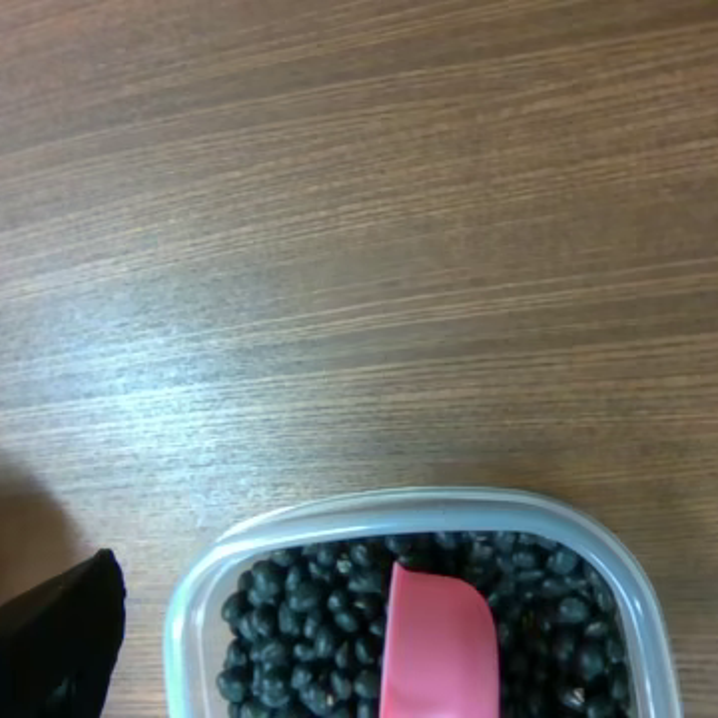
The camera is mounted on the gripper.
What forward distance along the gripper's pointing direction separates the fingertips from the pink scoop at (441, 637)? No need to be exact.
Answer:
0.06 meters
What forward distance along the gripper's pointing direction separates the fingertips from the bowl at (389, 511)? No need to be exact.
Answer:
0.09 meters
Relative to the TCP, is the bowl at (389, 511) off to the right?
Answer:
No
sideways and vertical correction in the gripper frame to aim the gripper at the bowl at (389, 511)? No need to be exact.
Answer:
Left by 0.02 meters, down by 0.05 meters
